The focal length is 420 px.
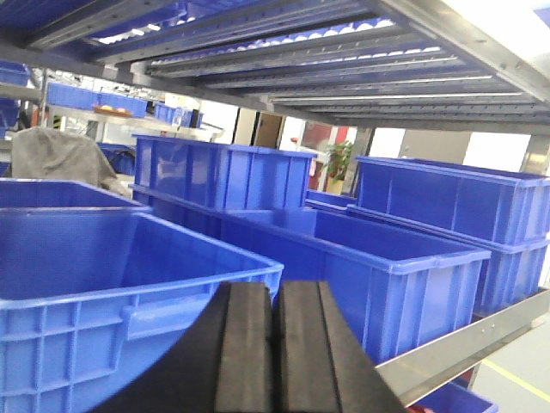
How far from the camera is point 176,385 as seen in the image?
0.075 metres

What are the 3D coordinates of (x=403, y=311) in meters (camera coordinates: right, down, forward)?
(0.211, 0.189, 0.649)

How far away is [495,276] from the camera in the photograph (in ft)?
3.054

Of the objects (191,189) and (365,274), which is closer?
(365,274)

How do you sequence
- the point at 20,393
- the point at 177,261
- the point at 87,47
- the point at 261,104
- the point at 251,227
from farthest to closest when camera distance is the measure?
the point at 261,104 → the point at 87,47 → the point at 251,227 → the point at 177,261 → the point at 20,393

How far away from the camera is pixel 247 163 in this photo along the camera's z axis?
1.001 metres

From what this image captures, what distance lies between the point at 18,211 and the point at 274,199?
1.913 ft

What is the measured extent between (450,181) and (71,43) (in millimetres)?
956

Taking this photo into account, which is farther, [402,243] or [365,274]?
[402,243]

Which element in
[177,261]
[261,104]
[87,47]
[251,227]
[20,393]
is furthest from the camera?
[261,104]

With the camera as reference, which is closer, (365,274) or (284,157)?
(365,274)

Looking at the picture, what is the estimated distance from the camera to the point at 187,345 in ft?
0.290

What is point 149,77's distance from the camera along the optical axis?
3.813 ft

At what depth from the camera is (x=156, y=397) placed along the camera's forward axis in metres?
0.070

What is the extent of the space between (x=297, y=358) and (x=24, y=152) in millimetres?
2085

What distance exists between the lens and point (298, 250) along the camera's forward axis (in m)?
0.732

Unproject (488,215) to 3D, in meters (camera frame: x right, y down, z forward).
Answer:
(0.493, 0.062, 0.942)

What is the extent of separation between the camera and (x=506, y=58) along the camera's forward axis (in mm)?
636

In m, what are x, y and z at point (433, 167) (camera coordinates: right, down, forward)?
(0.411, -0.049, 1.038)

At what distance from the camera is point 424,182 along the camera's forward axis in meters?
1.054

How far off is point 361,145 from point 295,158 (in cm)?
58.9

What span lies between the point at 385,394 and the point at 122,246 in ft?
2.389

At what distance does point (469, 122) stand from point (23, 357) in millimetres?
1294
